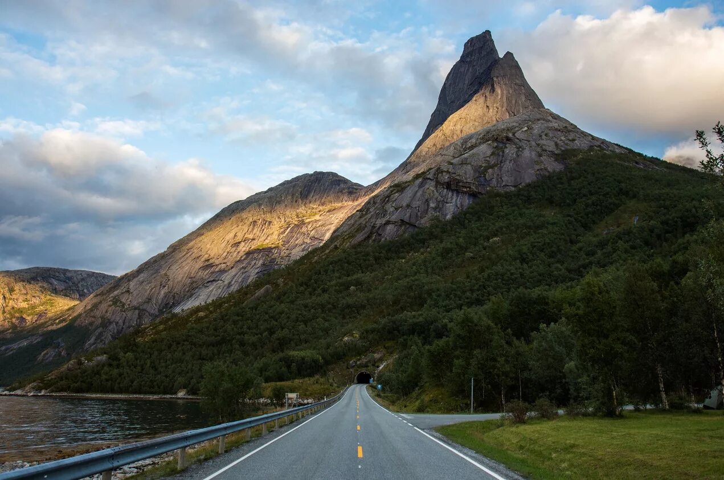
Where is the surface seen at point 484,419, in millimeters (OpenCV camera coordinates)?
(8579, 12609, 30266)

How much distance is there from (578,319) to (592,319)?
0.90m

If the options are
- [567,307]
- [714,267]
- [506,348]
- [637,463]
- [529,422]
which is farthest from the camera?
[506,348]

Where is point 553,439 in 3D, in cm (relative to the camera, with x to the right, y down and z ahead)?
(752, 784, 1698)

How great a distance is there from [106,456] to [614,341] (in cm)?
3028

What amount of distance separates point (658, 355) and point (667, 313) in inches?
164

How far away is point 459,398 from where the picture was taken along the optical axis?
54.5m

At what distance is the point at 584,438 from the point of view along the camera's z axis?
16547mm

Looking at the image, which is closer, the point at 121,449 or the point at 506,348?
the point at 121,449

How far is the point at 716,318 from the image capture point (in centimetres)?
3075

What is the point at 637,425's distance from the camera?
20.8 meters

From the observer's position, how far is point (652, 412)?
28500 mm

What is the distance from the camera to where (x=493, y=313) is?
7444 centimetres

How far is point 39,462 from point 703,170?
45052 mm

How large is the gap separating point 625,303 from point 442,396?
30.0 metres

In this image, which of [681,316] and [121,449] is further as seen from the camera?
[681,316]

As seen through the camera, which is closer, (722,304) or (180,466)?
(180,466)

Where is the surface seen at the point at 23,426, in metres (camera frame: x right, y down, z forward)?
(-49.70, 27.45, 63.47)

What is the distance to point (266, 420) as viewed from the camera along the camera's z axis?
878 inches

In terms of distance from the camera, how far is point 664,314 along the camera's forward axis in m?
35.2

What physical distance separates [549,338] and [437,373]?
20015 mm

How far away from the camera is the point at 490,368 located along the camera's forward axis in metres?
48.1

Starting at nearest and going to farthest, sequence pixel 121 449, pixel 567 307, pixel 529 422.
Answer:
pixel 121 449 → pixel 529 422 → pixel 567 307
